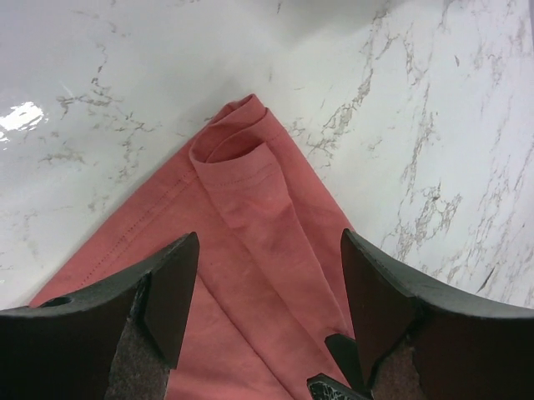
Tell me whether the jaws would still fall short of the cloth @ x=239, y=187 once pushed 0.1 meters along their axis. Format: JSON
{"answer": false}
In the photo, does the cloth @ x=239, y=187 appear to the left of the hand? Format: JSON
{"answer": true}
